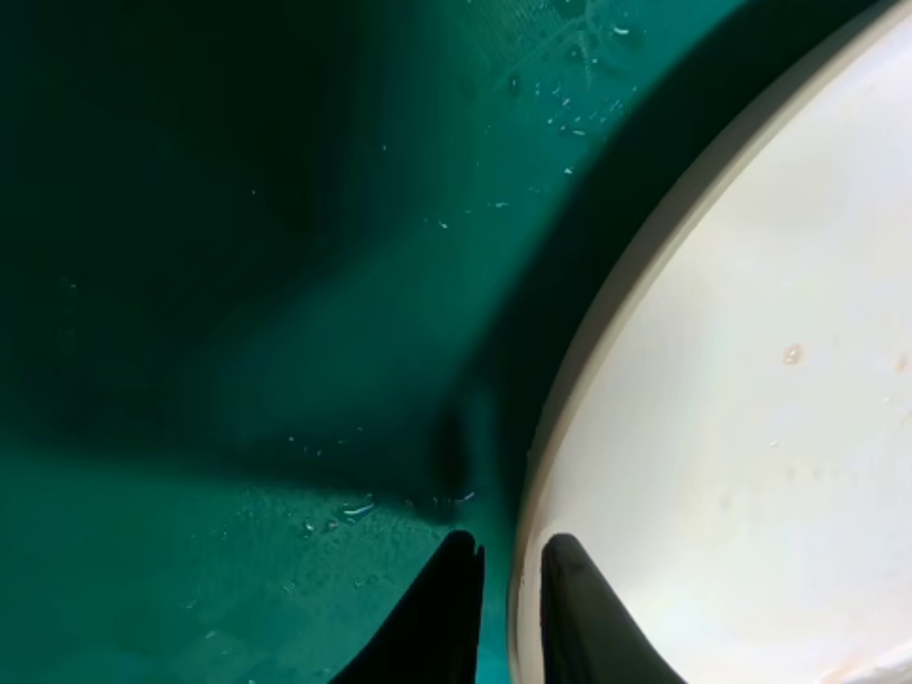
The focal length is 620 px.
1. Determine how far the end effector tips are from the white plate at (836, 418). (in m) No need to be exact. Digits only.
0.07
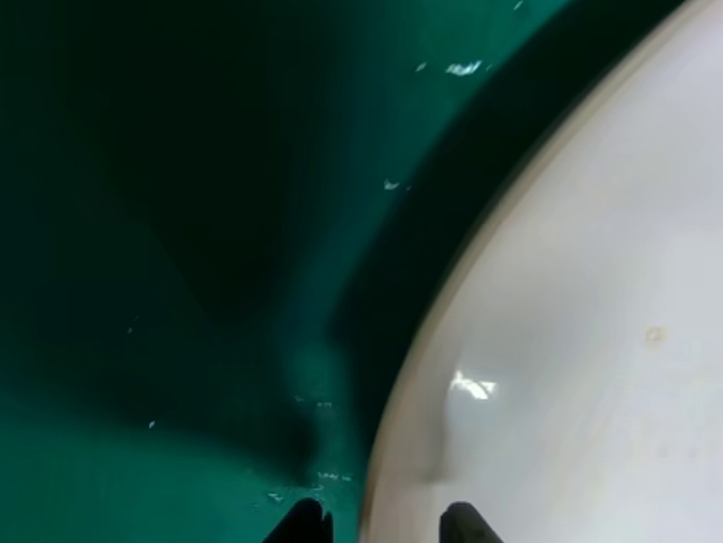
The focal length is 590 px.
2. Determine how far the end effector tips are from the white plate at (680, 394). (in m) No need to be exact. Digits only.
0.07
